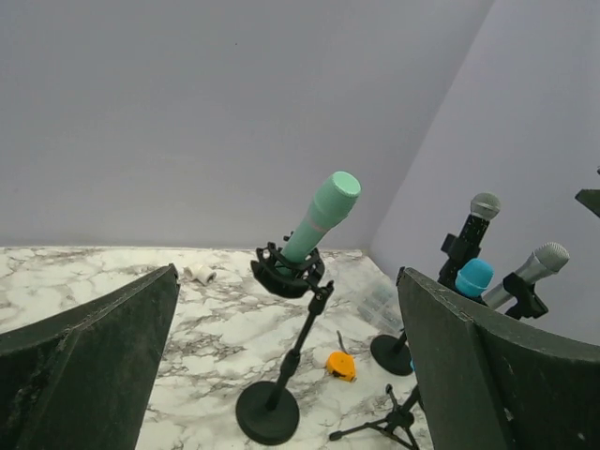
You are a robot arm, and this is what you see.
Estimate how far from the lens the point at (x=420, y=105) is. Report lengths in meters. 1.022 meters.
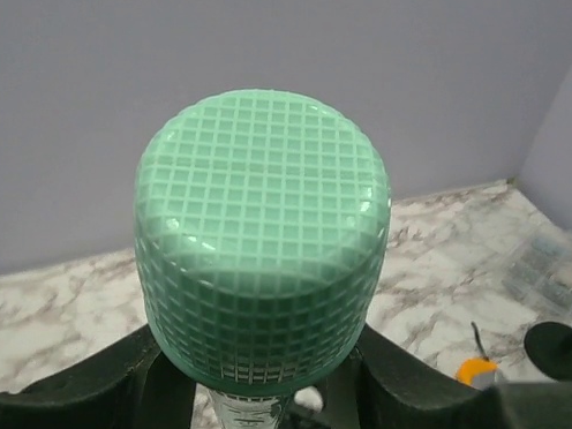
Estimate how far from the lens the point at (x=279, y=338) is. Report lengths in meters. 0.071 meters.
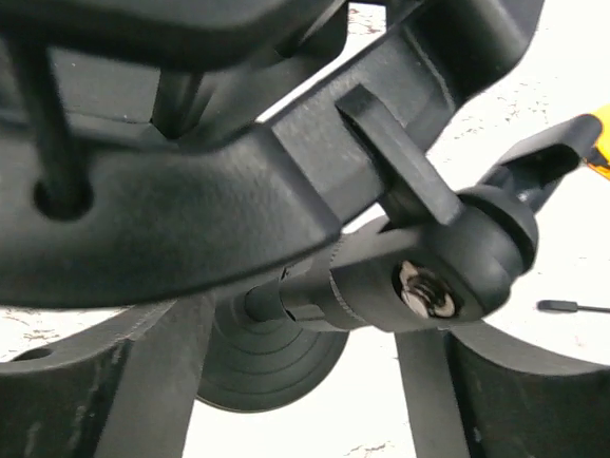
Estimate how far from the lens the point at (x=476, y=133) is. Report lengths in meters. 0.302 meters.
